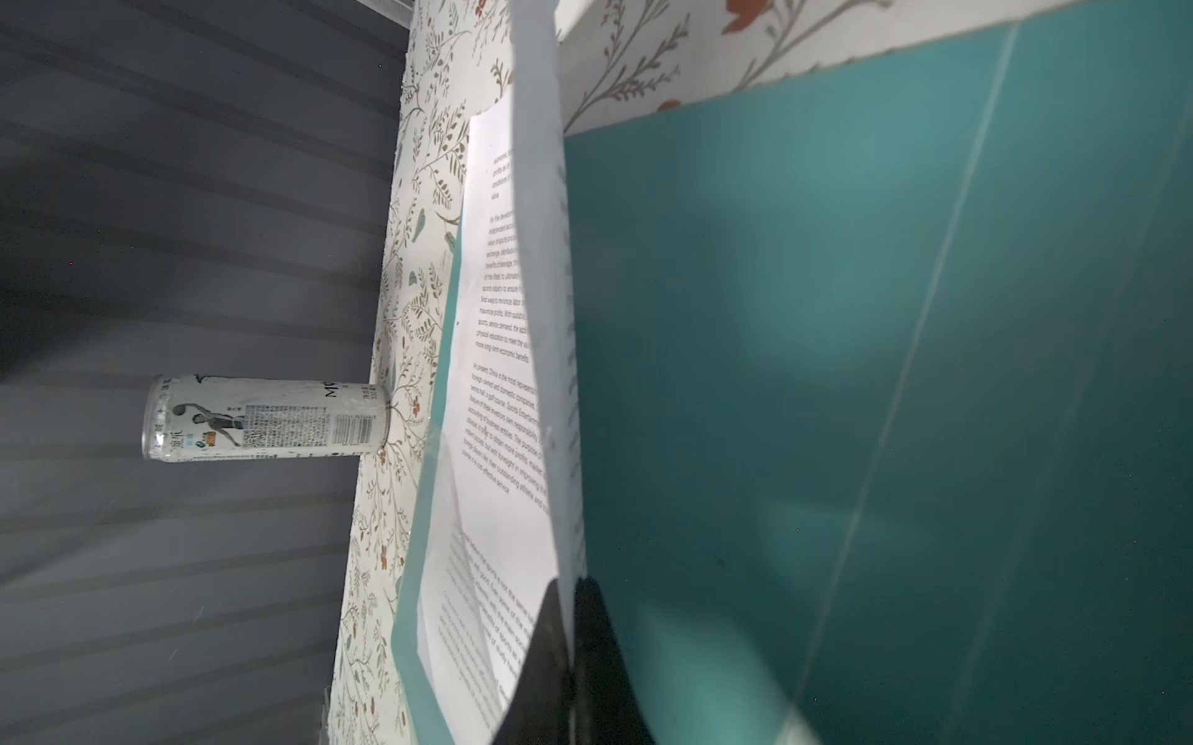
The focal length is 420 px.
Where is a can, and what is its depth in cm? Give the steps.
Position in the image: (213, 417)
Opposite edges: (263, 379), (266, 458)
Apparent size = √((266 − 263)² + (458 − 379)²) = 79 px
True size ≈ 5.4 cm
Distance from the camera = focal length × true size ÷ apparent size = 420 × 5.4 ÷ 79 = 28.7 cm
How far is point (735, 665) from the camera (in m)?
0.096
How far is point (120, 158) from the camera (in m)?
0.338
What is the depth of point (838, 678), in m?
0.079
